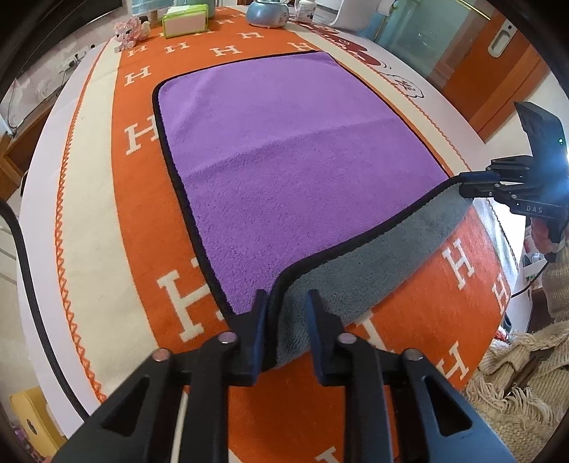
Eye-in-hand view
[request] Depth of the point at 399,278 from the viewer? Use cm.
[reply] Roughly 14.8 centimeters from the viewpoint.
[request] Depth of the point at 374,237 from the viewer? Use cm.
[reply] Roughly 15.3 centimeters from the viewpoint.
[request] Depth of the point at 253,83 from the viewer? Use cm.
[reply] Roughly 20.9 centimeters from the viewpoint.
[request] Depth of the point at 254,105 from the viewer? Use cm.
[reply] Roughly 19.3 centimeters from the viewpoint.
[request] Depth of the point at 387,254 from the viewer? Use cm.
[reply] Roughly 15.2 centimeters from the viewpoint.
